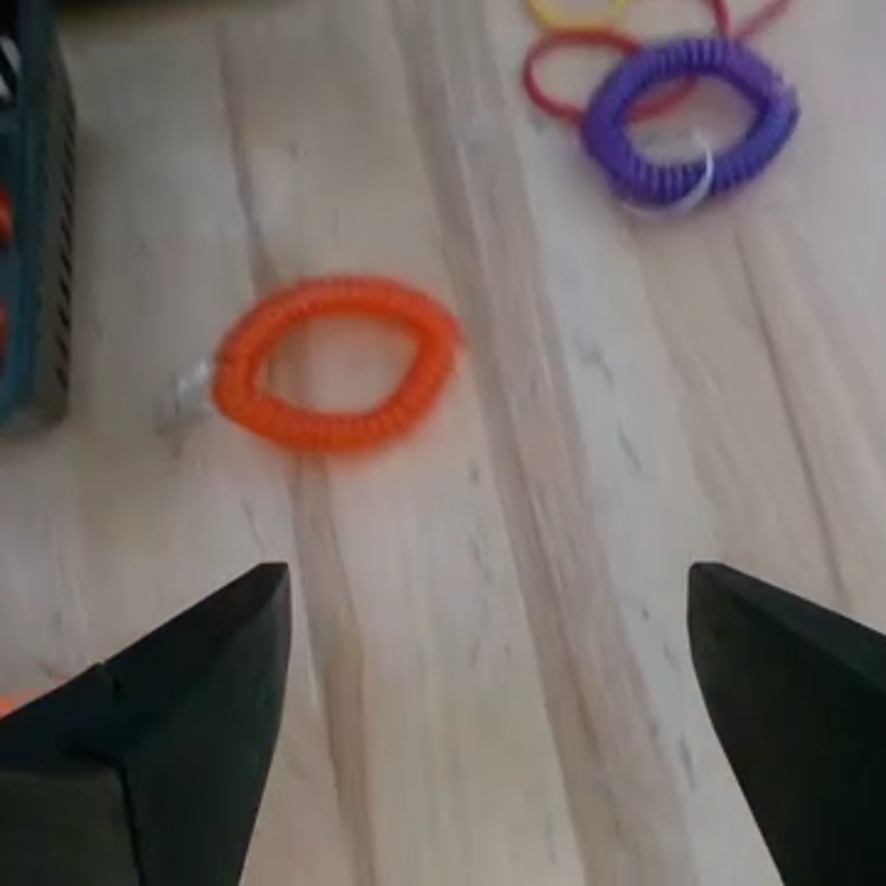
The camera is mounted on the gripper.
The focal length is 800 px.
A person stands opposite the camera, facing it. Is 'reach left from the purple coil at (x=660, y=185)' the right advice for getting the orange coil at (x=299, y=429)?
No

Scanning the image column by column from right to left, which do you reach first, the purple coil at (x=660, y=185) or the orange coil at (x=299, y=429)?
The purple coil

